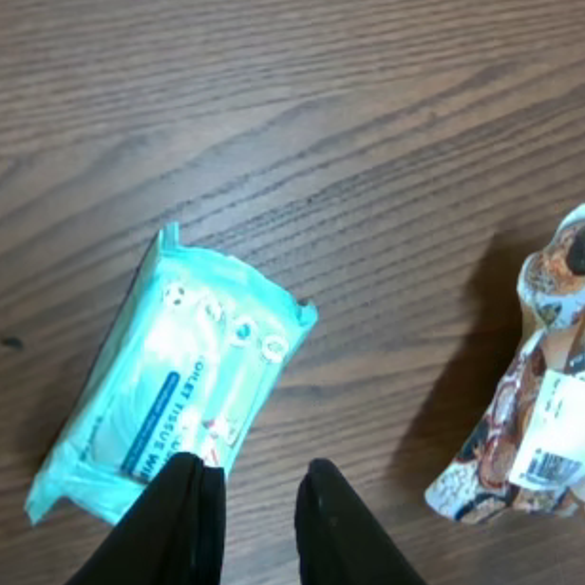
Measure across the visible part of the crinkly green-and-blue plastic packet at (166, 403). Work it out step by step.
True span ≈ 11.6 cm
Edges: (104, 517), (244, 264)
Span in the image = sqrt((244 - 104)^2 + (517 - 264)^2) = 289 px
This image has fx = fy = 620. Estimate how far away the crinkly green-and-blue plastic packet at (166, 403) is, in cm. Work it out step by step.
Distance from the camera = focal length * true span / span in the image = 620 * 11.6 / 289 = 24.9 cm
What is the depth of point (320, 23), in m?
0.29
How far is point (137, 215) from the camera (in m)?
0.27
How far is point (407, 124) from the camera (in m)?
0.30
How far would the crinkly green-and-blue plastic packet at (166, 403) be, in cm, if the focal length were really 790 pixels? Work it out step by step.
Distance from the camera = focal length * true span / span in the image = 790 * 11.6 / 289 = 31.7 cm
